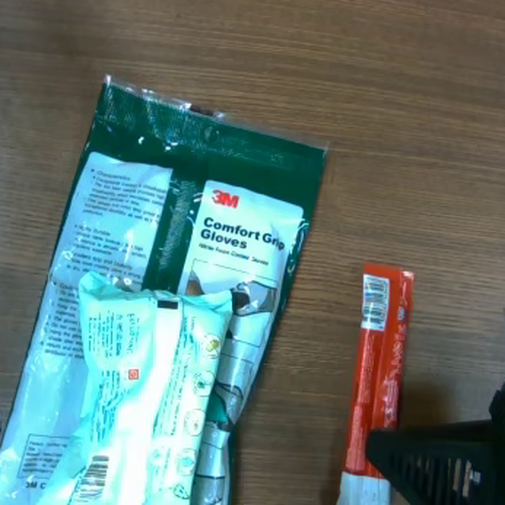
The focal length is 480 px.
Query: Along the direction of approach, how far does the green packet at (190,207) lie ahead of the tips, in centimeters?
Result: Roughly 18.2 centimeters.
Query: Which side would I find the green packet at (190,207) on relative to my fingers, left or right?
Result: Left.
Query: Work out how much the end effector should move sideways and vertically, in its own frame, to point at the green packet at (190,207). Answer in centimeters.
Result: 3.1 centimeters left, 2.9 centimeters down.
